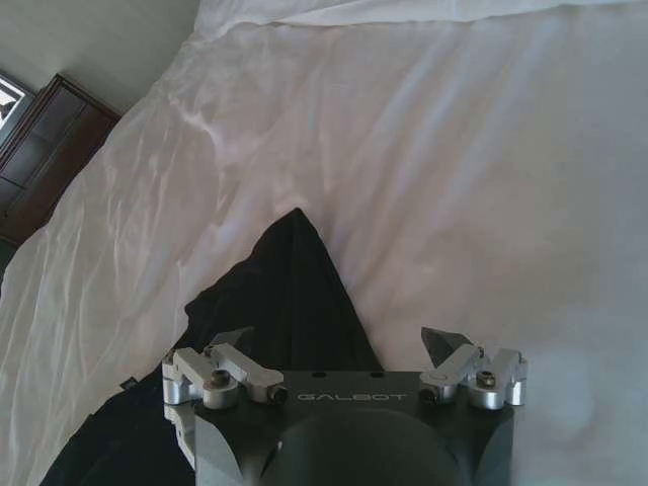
Measured from the camera, the spot at pixel (384,259) is 29.2 cm away.
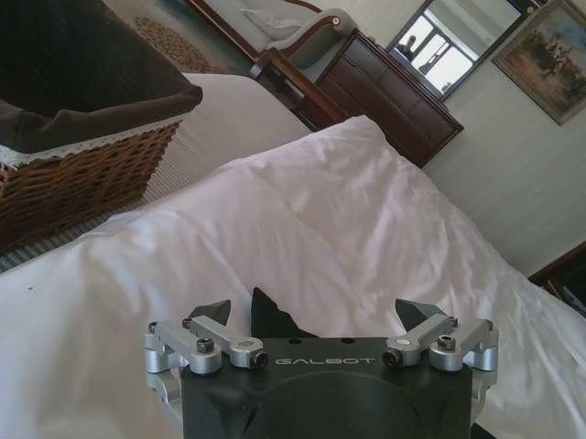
Measured from the camera, the spot at pixel (10,166) is 30.0 cm away.
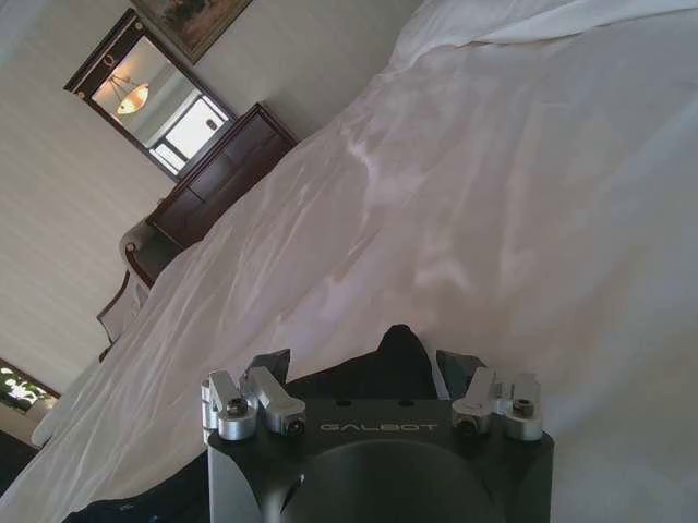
Measured from the camera, the spot at pixel (305,354) is 33.3 cm away.
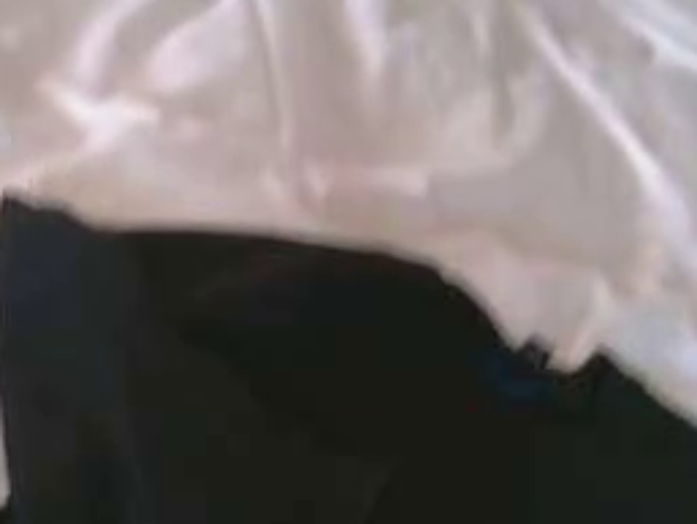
Measured from the camera, the spot at pixel (400,495) is 41.3 cm away.
